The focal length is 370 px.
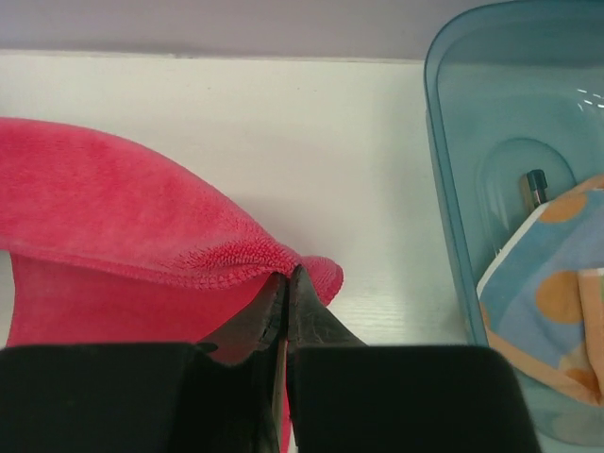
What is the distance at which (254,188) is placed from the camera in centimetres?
39.0

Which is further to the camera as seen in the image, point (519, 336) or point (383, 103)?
point (383, 103)

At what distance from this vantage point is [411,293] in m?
0.36

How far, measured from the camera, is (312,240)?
0.37 m

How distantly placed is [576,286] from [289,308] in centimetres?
32.1

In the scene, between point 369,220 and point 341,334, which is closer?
point 341,334

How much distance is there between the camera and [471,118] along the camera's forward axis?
1.250 ft

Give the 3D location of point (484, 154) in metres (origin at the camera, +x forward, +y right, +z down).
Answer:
(0.380, 0.185, -0.077)

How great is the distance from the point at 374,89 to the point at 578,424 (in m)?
0.38

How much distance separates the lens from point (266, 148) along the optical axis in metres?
0.40

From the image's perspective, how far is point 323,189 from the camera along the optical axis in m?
0.39

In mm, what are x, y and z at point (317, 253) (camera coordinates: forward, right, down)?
(371, 14, 24)

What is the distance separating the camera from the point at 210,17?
0.36 metres

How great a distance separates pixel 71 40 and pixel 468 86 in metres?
0.43

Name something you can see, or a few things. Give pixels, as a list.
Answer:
- tub (453, 142)

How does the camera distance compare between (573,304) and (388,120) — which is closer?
(573,304)

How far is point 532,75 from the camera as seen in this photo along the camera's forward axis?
37.7 centimetres
